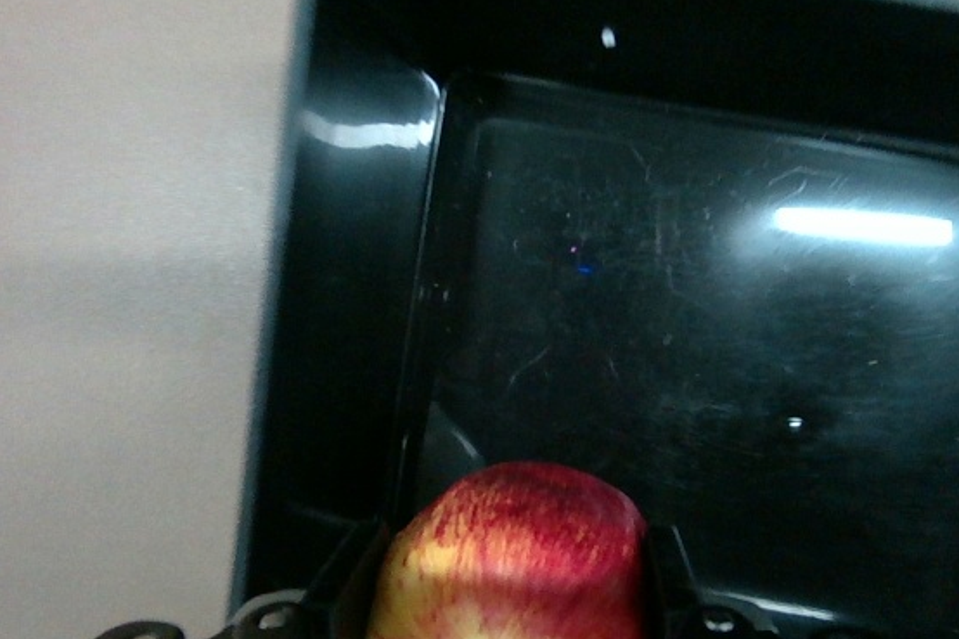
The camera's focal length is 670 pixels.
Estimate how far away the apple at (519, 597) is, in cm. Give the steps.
Physical span ~ 5.3 cm
Endpoints: (376, 597), (643, 597)
Span in the image = 643 - 376 = 267 px
Depth = focal length * physical span / span in the image = 670 * 5.3 / 267 = 13.3 cm
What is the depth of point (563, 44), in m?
0.20
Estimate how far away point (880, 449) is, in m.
0.25
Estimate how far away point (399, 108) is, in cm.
21.1
